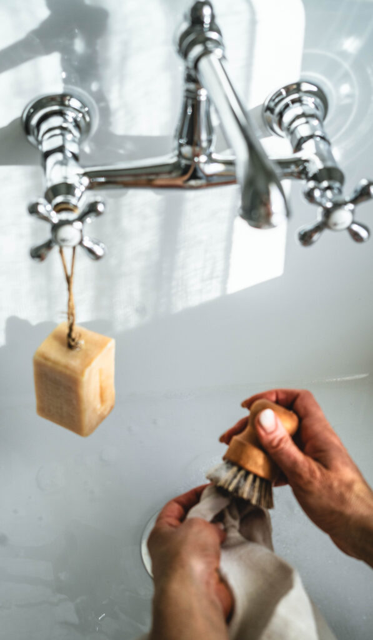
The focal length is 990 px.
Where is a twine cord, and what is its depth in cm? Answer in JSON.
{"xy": [71, 302], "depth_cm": 85.8}
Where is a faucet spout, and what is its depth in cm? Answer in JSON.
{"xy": [244, 149], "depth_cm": 70.7}
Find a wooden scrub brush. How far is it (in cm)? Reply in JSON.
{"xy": [251, 459], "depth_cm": 87.8}
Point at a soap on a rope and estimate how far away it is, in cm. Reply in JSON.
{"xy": [75, 379], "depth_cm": 85.9}
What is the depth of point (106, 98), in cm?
91.3
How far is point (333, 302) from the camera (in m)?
1.12
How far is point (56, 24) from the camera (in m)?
0.86
